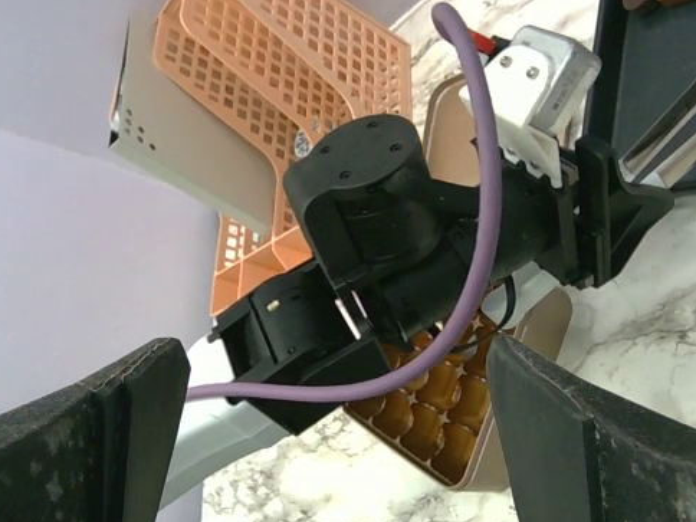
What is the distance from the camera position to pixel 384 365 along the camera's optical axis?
30.4cm

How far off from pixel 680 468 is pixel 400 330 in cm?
25.2

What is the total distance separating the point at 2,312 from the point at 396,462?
2.118 ft

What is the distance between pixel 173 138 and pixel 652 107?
0.48 m

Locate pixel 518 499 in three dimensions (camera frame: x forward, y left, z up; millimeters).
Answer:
(120, -37, -52)

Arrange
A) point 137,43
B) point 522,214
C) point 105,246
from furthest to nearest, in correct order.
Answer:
point 105,246
point 137,43
point 522,214

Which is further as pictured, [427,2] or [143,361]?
[427,2]

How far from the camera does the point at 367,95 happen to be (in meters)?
0.67

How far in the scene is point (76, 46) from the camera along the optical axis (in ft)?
2.66

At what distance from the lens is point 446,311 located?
0.32m

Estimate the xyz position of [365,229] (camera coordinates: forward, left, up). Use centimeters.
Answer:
(27.6, -0.9, 1.5)

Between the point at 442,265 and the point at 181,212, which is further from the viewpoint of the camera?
the point at 181,212

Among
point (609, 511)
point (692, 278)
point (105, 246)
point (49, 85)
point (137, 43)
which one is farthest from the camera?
point (105, 246)

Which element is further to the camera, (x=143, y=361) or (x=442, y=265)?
(x=442, y=265)

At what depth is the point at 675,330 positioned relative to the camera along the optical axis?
394 mm

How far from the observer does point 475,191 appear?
30.1cm

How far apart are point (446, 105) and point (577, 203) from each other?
1.217ft

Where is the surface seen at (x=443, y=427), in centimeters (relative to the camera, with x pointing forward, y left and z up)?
(47.9, -8.2, -14.4)

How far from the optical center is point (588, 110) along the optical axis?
47.2 cm

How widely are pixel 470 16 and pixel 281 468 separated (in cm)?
61.0

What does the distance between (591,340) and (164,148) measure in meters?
0.47

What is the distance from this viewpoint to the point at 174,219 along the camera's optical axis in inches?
43.42

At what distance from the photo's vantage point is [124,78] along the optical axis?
0.62 m
